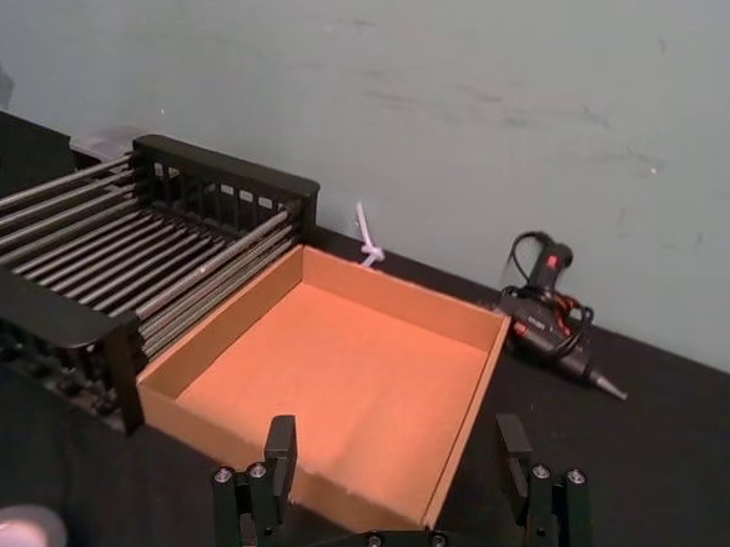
The scene depth at the surface at (119,302) is 0.413 m.
The scene depth at the brown box located at (215,352) is 0.372 m.
The scene depth at the surface at (356,319) is 0.437 m.
The scene depth at the surface at (451,240) is 0.510 m.
